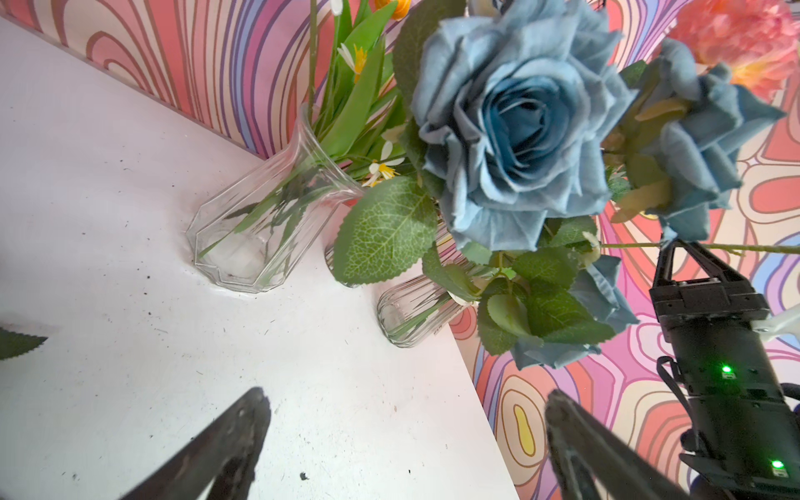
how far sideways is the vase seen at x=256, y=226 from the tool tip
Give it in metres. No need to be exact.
0.14 m left
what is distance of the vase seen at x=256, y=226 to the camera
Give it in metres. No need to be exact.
0.27 m
